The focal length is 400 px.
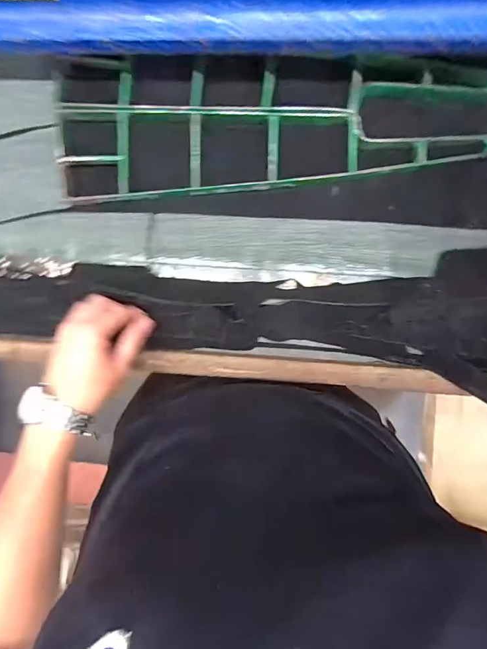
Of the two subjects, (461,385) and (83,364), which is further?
(461,385)

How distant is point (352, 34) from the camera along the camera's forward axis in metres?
0.37

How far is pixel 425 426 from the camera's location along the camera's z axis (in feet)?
4.67

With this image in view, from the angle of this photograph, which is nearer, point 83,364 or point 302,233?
point 83,364

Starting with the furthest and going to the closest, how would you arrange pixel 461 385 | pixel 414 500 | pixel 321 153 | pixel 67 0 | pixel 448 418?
pixel 448 418 → pixel 461 385 → pixel 321 153 → pixel 67 0 → pixel 414 500

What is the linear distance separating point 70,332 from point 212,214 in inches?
8.69

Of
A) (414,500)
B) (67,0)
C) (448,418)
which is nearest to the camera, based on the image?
(414,500)

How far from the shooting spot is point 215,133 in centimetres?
45.0

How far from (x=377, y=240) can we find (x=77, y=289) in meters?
0.39

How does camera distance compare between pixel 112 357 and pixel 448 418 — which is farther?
pixel 448 418

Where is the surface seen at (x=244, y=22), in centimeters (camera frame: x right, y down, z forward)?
(-0.1, -27.4, 36.3)

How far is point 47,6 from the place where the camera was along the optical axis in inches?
13.62

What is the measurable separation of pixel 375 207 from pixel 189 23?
0.28m

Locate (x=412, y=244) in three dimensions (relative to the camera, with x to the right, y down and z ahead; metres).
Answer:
(0.197, -0.095, 0.493)

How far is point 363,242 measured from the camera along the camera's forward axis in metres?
0.50

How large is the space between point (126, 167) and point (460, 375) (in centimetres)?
47.3

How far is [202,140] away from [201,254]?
0.13 m

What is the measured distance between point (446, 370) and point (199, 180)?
37.7 cm

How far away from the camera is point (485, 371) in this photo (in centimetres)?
50.8

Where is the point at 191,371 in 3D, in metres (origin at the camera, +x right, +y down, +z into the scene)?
(-0.068, 0.058, 0.511)

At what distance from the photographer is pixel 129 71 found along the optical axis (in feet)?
1.47

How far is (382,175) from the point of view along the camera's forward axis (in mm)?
479

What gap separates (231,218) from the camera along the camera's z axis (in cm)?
49.7
